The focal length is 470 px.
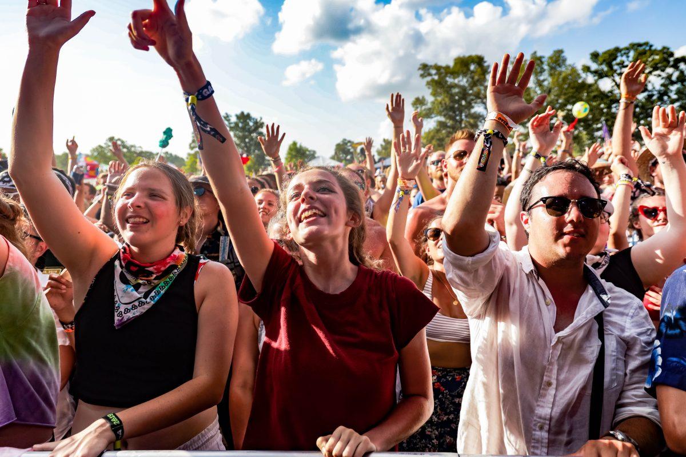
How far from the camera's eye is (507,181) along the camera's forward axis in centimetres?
606

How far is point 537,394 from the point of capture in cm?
183

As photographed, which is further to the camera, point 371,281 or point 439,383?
point 439,383

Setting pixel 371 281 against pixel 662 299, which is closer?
pixel 662 299

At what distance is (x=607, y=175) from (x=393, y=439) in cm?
541

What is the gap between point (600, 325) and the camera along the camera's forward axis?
182 centimetres

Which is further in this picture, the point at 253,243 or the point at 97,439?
the point at 253,243

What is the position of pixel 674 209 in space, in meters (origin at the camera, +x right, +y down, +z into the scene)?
(1.66, -0.10, 2.33)

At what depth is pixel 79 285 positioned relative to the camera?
1.90 metres

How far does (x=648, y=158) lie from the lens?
13.6ft

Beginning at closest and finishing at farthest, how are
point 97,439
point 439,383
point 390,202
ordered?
point 97,439
point 439,383
point 390,202

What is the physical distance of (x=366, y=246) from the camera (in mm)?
3320

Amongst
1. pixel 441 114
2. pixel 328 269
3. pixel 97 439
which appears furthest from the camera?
pixel 441 114

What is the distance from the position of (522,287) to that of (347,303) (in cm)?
74

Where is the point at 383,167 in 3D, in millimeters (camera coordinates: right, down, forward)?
(1263, -1882, 14406)

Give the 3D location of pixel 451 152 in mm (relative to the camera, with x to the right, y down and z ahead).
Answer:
(978, -681, 4188)

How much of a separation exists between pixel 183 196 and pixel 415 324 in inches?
48.9

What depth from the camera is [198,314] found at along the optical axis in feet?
6.15

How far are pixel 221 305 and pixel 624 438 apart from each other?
1.51m

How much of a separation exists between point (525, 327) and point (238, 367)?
4.48 ft

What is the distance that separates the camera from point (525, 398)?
1836 mm

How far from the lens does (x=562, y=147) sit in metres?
6.82

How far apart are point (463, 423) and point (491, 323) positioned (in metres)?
0.50
